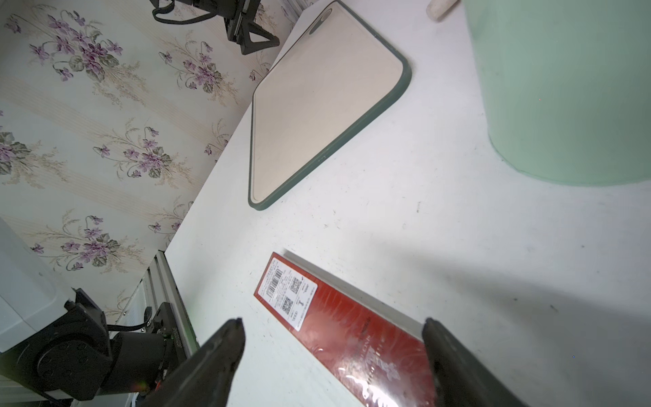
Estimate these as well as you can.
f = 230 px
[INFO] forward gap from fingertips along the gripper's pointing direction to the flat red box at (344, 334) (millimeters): 43
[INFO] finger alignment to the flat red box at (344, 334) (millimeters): 13 right and 62 down
